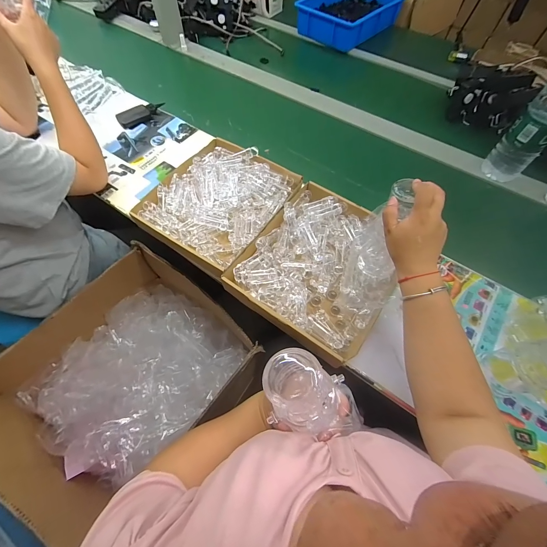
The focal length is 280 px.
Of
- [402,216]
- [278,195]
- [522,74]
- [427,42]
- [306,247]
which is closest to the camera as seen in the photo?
[402,216]

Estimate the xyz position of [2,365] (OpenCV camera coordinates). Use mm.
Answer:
(-596, 202, 613)

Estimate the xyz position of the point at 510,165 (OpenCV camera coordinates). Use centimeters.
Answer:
(60.5, -27.7, 71.1)

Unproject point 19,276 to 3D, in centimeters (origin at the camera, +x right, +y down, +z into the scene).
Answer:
(-60.0, 0.7, 65.7)

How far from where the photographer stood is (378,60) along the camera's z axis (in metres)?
1.07

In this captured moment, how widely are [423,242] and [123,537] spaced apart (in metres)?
0.45

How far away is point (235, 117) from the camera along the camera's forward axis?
0.86 metres

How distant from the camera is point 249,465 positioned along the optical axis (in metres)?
0.29

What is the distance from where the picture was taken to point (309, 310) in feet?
1.81

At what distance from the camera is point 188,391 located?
26.50 inches

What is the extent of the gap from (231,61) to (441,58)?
81.3 centimetres

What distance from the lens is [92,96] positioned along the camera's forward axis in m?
0.82

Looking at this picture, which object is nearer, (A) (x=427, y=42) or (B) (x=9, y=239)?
(B) (x=9, y=239)

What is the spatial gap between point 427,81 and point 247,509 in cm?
127.1

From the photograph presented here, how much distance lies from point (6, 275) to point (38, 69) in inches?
17.58

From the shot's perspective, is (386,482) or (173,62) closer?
(386,482)

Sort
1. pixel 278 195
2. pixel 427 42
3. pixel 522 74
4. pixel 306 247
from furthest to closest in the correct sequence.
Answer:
pixel 427 42, pixel 522 74, pixel 278 195, pixel 306 247

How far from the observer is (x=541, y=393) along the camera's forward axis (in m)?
0.42

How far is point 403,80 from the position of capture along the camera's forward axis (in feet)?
3.41

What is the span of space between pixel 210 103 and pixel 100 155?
415 millimetres

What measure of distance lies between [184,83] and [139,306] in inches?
30.13

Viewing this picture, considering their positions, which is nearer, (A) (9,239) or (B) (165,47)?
(A) (9,239)

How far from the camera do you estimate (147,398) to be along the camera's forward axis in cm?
68.7
